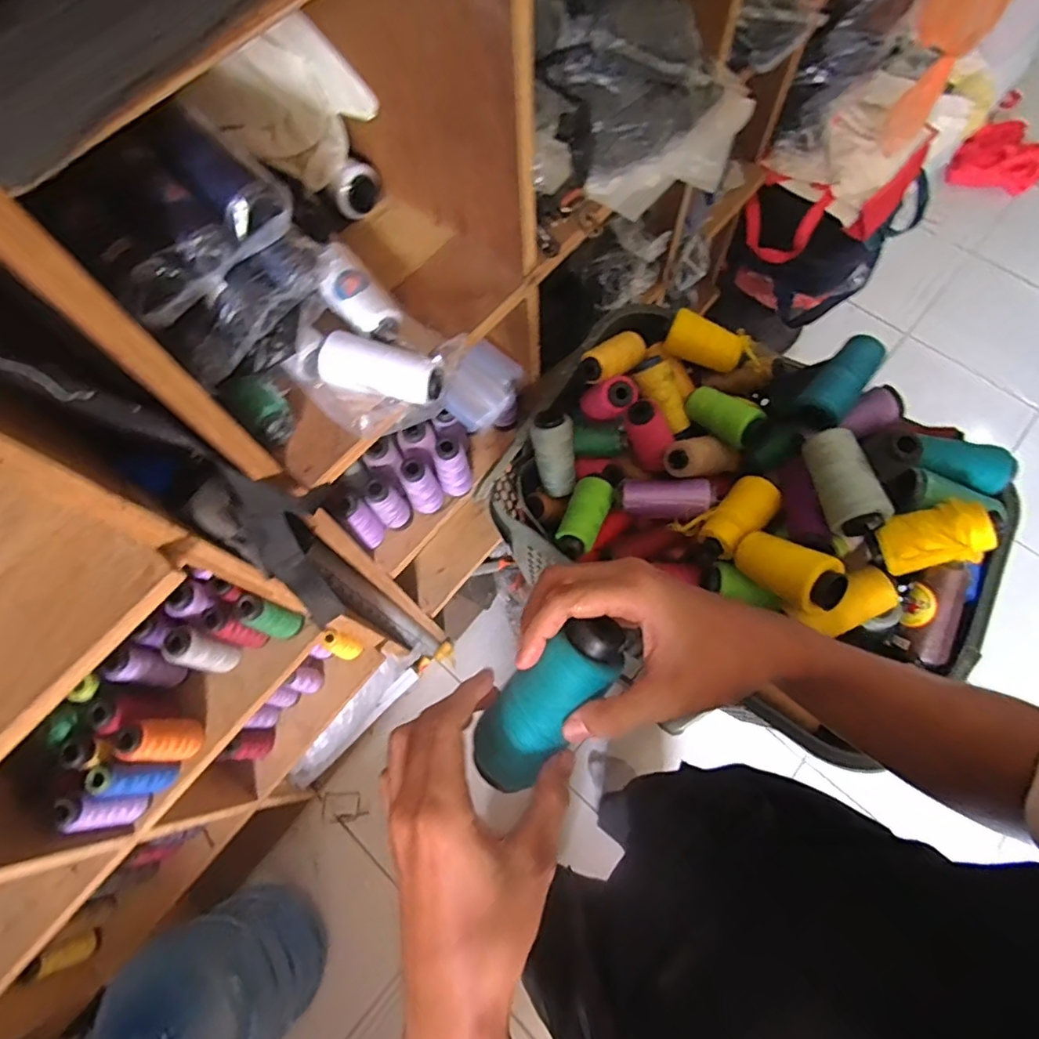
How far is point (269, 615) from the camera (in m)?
0.679
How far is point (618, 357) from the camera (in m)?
0.732
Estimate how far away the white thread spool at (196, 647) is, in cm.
68.8
